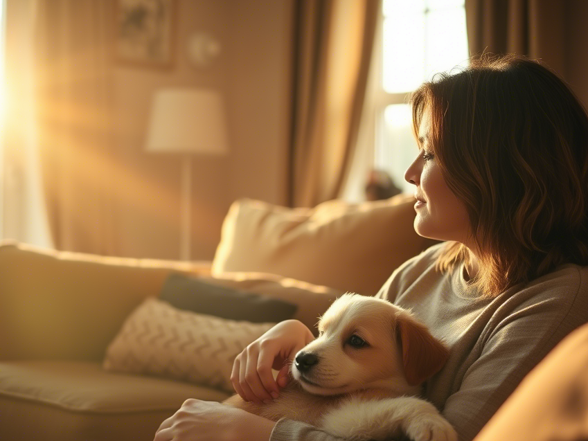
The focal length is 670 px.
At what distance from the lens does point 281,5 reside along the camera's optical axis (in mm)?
4940

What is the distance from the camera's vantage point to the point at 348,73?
4395 mm

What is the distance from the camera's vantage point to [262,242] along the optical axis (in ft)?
8.51

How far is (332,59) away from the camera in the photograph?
14.6 ft

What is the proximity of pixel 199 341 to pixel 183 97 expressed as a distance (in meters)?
2.55

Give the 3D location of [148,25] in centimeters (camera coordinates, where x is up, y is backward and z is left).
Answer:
(138, -474, 103)

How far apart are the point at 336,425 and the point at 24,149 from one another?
12.4 ft

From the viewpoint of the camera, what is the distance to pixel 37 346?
2.41 meters

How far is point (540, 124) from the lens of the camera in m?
1.19

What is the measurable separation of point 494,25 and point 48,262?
2.63 metres

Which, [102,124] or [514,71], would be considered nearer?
[514,71]

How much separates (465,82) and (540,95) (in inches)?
5.4

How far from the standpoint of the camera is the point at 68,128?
4264 millimetres

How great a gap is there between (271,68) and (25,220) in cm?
207

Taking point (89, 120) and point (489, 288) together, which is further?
point (89, 120)

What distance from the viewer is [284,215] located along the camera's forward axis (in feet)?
8.86

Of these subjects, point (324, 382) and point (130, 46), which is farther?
point (130, 46)

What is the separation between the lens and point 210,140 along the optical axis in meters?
4.36

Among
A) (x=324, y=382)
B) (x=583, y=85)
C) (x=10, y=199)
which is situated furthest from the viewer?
(x=10, y=199)

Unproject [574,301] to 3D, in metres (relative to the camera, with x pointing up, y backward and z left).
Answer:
(-0.13, -1.03, -0.43)

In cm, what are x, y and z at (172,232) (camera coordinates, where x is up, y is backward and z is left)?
(-9, -500, 92)

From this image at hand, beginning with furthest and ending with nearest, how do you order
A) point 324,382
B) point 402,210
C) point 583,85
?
1. point 583,85
2. point 402,210
3. point 324,382

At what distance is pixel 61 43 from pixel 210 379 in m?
2.95
